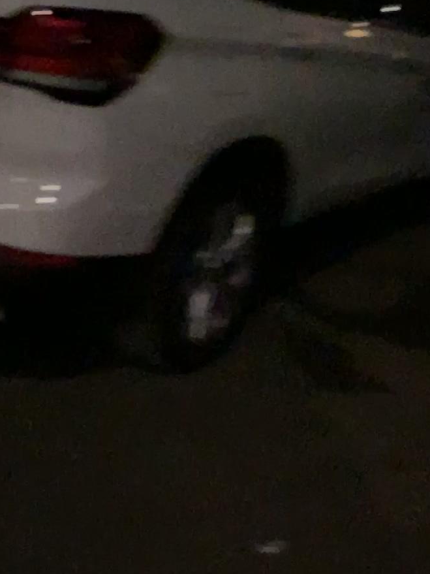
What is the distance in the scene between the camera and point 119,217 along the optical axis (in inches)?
103

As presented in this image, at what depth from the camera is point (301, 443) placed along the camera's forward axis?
289 centimetres

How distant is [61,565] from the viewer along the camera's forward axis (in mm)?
2204

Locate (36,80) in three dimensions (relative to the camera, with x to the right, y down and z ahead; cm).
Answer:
(-42, -49, 253)

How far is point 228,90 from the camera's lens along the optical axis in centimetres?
281

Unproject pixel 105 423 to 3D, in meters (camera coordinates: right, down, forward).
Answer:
(-0.29, 0.36, 2.81)

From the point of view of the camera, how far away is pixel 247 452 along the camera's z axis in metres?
2.79

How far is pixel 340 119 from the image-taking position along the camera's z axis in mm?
3422

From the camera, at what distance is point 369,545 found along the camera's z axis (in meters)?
2.47

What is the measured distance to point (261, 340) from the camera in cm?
353

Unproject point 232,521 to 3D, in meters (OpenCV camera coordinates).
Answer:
(0.04, 0.55, 2.47)

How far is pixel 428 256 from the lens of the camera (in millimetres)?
4652
